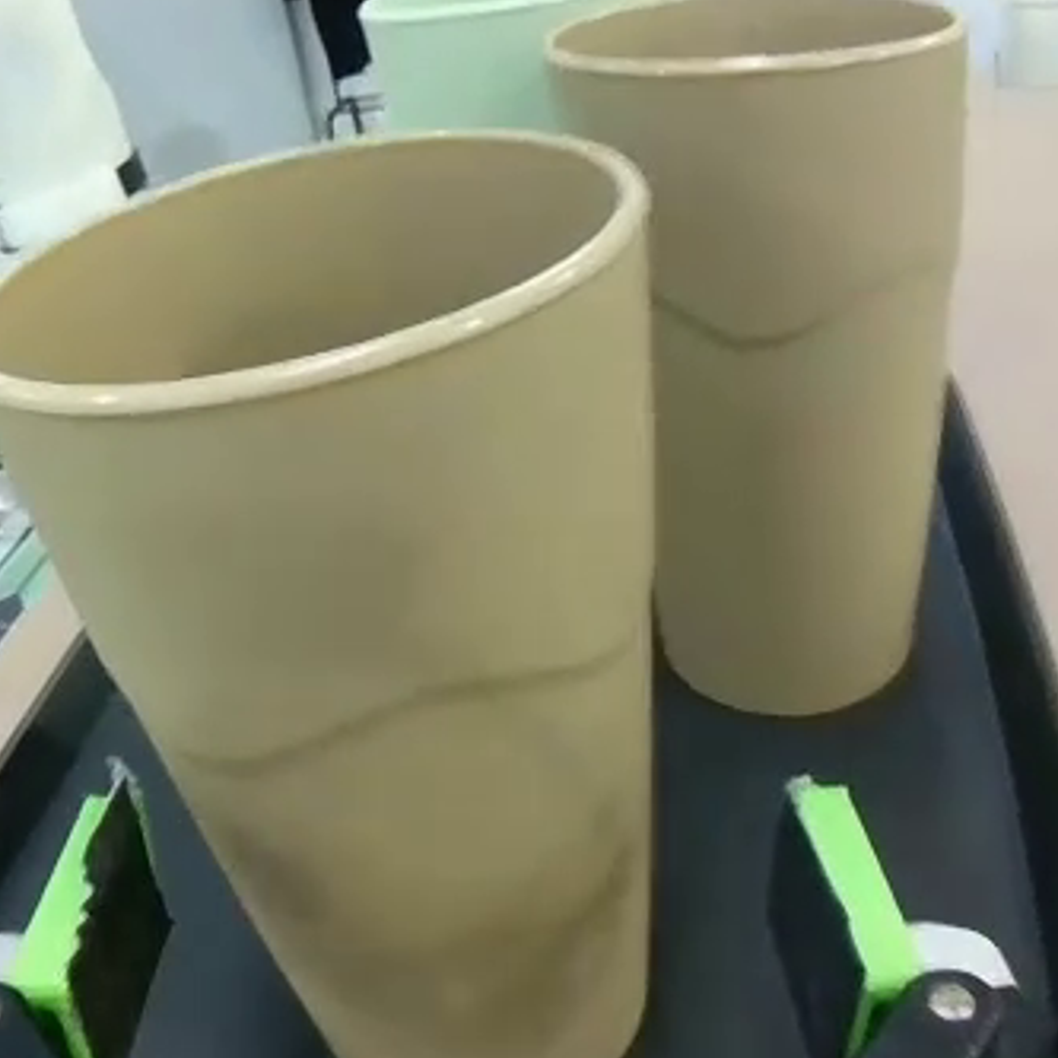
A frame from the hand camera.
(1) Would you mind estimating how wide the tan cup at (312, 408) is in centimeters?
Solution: ~7 cm.
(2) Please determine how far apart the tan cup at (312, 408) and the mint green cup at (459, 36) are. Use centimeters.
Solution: ~21 cm.
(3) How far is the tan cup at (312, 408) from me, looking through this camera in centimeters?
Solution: ~10 cm.
